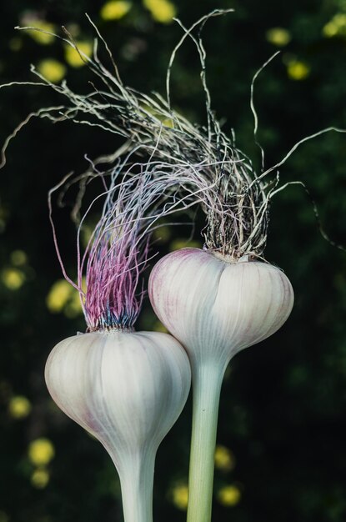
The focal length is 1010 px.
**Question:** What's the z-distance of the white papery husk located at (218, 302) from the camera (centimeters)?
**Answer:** around 37.0 cm

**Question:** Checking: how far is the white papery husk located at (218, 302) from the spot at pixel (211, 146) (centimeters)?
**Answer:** around 7.2 cm

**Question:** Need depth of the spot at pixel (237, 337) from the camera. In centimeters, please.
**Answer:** around 37.7 cm

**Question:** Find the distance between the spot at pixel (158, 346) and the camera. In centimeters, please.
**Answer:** around 36.2 cm

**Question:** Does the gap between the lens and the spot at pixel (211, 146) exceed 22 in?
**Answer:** no

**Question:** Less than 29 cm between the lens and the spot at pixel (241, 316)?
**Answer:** no

